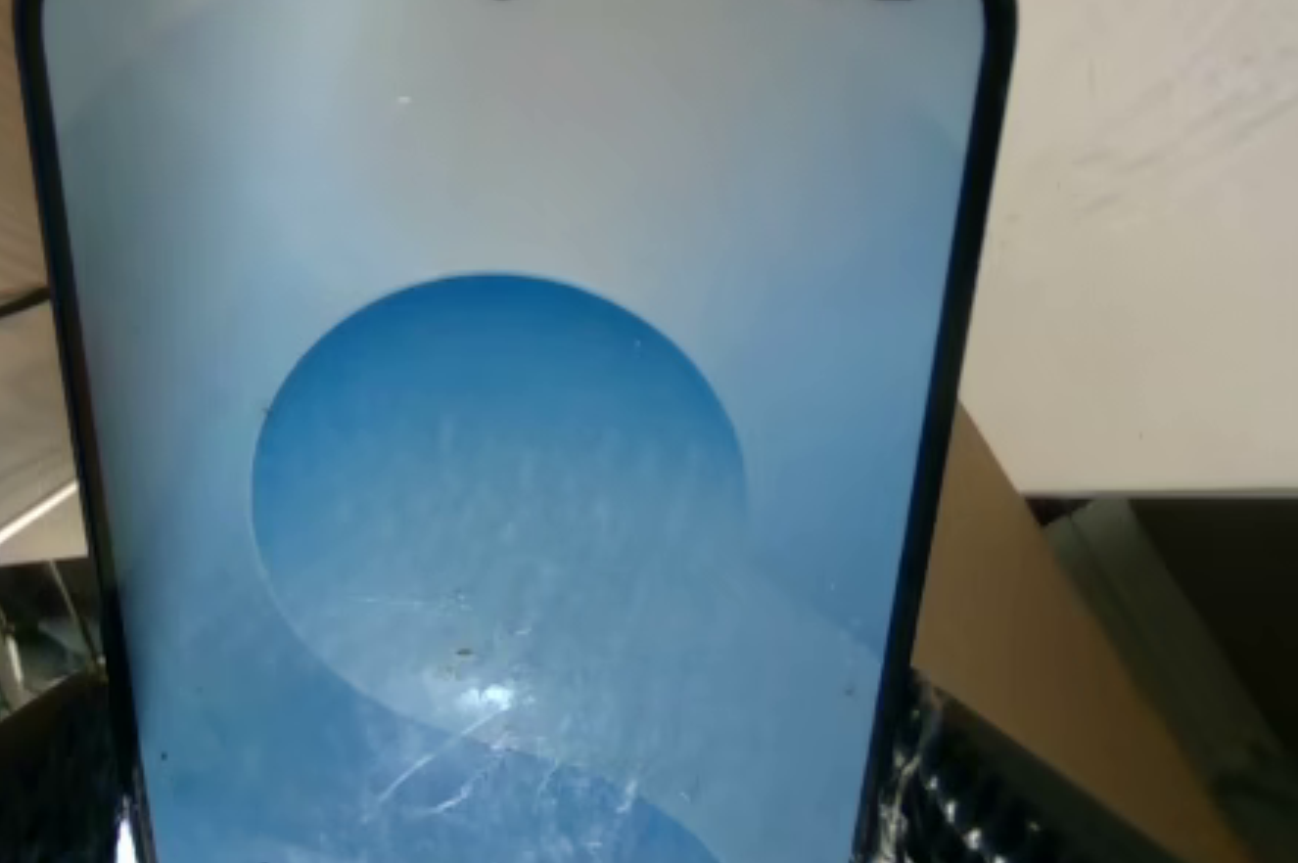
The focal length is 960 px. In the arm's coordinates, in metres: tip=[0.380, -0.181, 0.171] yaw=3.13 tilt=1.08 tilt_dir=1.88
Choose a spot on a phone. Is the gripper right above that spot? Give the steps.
Phone: pixel (518, 168)
Going straight down, the gripper lands at: (505, 732)
Offset right in the picture ≈ 0.025 m
Offset up in the picture ≈ 0.029 m
Picture right, in the arm's axes = (cos(yaw), sin(yaw)) = (cos(3.13), sin(3.13)) = (-1.000, 0.012)
Picture up, in the arm's axes = (-sin(yaw), cos(yaw)) = (-0.012, -1.000)
Move = offset right × picture right + offset up × picture up = 0.025 × (-1.000, 0.012) + 0.029 × (-0.012, -1.000) = (-0.025, -0.029) m
Goal = tip + move = (0.380, -0.181) + (-0.025, -0.029) = (0.355, -0.210) m
Distance to move = √((-0.025)² + (-0.029)²) = 0.038 m
Lined up (within 0.02 m)? 0.038 ≥ 0.02, so no
